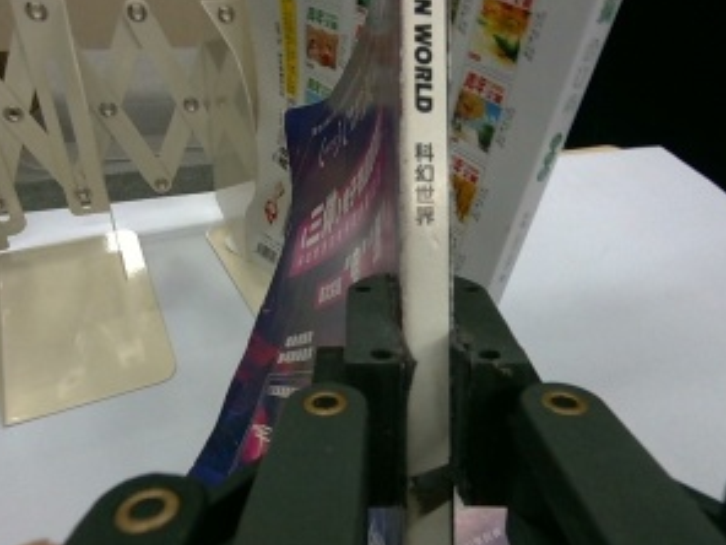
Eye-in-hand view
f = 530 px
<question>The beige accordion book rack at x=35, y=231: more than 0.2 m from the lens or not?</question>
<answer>Yes</answer>
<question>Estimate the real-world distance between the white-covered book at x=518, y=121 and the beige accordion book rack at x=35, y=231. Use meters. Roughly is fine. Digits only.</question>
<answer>0.32</answer>
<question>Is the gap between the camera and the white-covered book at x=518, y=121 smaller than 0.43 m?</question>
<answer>Yes</answer>
